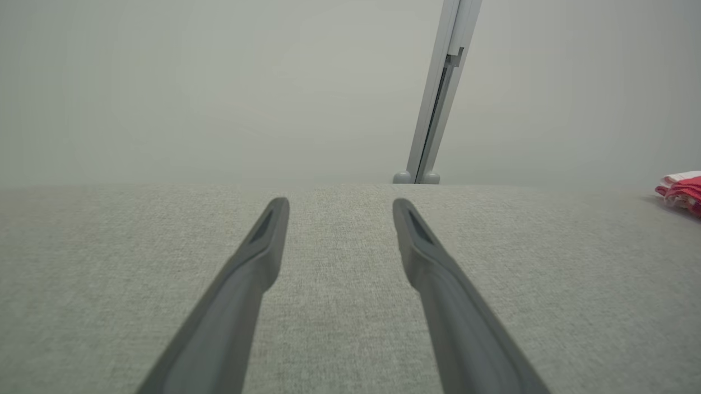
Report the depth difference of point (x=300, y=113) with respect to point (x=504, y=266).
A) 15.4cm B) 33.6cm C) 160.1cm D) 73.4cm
B
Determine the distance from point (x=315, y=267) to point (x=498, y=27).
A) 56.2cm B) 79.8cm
A
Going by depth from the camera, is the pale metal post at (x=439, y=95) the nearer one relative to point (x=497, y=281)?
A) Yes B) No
B
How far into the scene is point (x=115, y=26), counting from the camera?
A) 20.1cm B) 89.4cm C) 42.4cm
C
